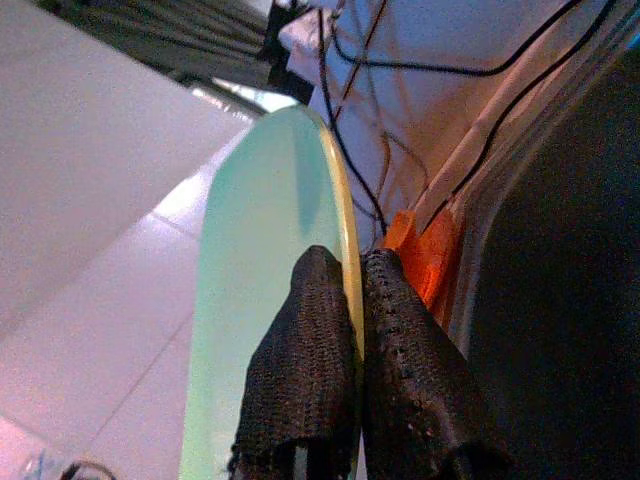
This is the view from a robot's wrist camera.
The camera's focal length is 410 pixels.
Input: From where this photo was taken, how far away is pixel column 493, row 127 in cm?
Output: 46.9cm.
Input: From where this photo was taken, how far away is pixel column 411, row 170 in cm?
Output: 55.5cm.
Input: Distance from camera: which is greater, pixel column 550, row 82 or pixel column 74, row 360?
Output: Pixel column 74, row 360.
Input: What's the depth of pixel column 478, row 324 in this frame in cm?
Output: 34.3cm.
Input: Depth to pixel column 268, row 278, please. I need it in cm.
Output: 17.9cm.
Input: Pixel column 470, row 185 closer than 70cm to the lens?
Output: Yep.
